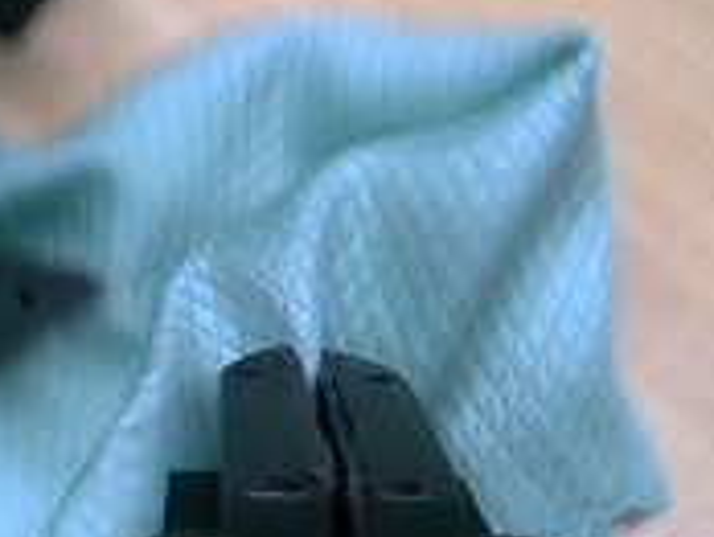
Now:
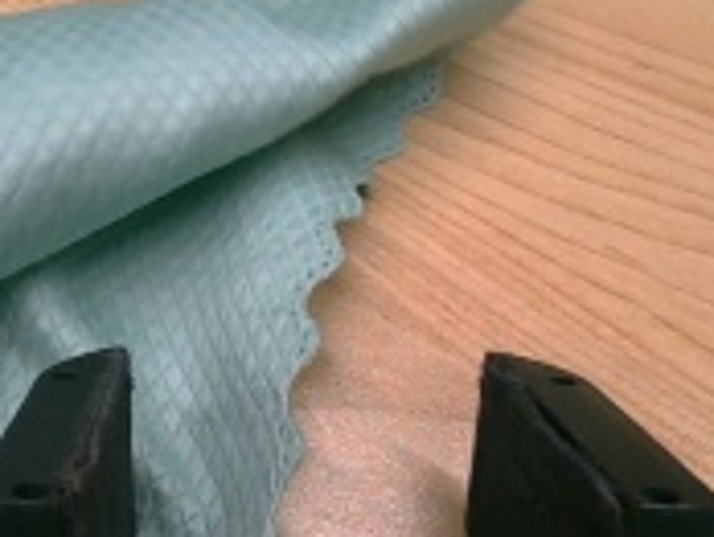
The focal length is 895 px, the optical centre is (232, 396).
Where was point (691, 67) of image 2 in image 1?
out of view
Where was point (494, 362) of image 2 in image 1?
on the gripper
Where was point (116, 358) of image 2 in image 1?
on the gripper
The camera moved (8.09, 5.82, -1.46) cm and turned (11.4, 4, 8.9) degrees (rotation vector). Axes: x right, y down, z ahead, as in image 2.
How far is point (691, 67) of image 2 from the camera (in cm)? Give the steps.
In image 1: out of view, so can't triangulate
Estimated depth ≈ 15.1 cm
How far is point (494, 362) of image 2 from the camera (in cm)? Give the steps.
In image 1: it moves with the camera, so can't triangulate
Estimated depth ≈ 9.2 cm
